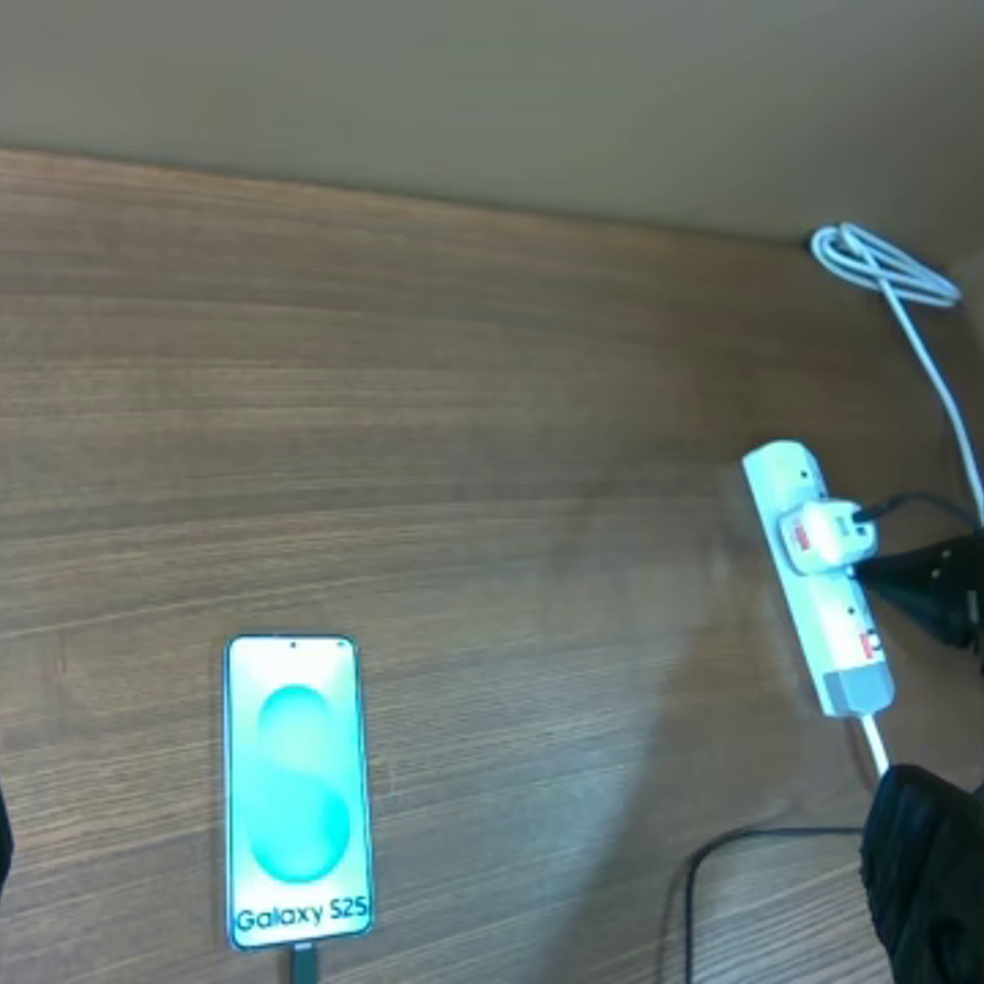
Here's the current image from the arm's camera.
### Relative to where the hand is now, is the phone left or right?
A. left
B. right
A

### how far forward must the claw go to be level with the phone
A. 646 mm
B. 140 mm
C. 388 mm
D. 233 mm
D

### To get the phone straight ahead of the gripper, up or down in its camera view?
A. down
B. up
A

